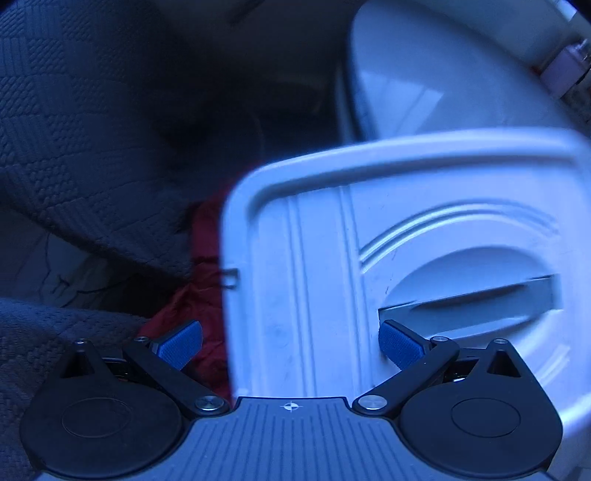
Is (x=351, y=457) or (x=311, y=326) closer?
(x=351, y=457)

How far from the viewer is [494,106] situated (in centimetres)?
22.2

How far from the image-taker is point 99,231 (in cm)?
29.3

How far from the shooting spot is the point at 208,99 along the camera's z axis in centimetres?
48.9

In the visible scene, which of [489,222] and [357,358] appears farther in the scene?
[489,222]

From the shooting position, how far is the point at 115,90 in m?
0.289

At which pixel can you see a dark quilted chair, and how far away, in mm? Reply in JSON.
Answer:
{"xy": [92, 129], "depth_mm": 264}

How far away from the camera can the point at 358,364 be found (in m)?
0.121

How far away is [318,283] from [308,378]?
0.143ft

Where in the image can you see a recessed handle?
[469,299]

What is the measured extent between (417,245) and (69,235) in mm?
356

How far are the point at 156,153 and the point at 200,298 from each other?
0.250m

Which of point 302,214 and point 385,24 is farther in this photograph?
point 385,24

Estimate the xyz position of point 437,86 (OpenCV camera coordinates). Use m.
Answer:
(0.135, -0.161, 0.203)

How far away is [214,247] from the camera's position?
379mm

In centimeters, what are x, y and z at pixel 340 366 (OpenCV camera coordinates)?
(2.0, 5.1, 12.0)

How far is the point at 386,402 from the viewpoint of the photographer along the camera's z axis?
0.200 ft

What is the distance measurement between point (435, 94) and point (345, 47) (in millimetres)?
94

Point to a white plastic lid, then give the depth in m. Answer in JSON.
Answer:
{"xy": [406, 241], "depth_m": 0.132}

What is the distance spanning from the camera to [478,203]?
5.71 inches
